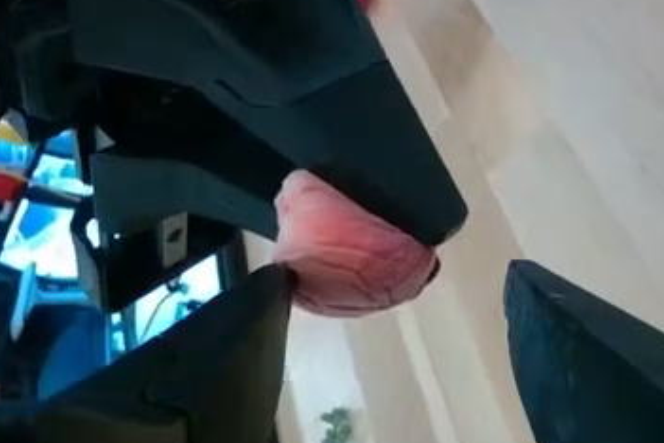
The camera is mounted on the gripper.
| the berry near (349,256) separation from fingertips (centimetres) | 1 |
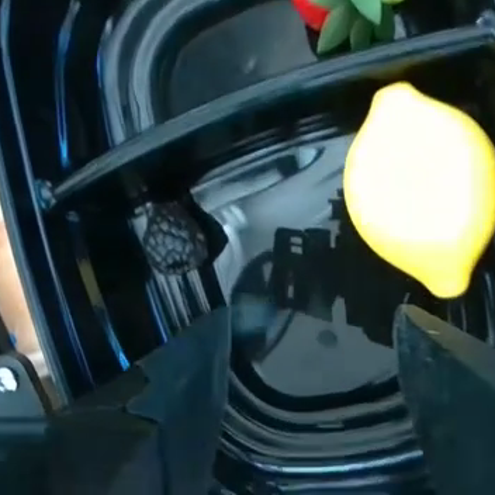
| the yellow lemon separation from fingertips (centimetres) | 5 |
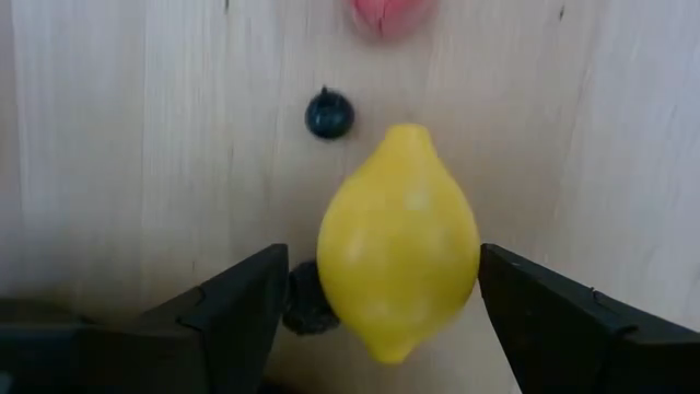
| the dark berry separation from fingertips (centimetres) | 5 |
